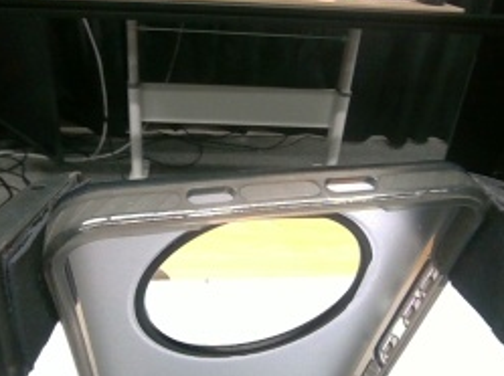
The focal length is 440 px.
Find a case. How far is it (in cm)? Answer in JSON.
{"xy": [343, 348], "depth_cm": 10.0}
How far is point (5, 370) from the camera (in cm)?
7.0
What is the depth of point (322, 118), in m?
1.696
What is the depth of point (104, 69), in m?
1.616
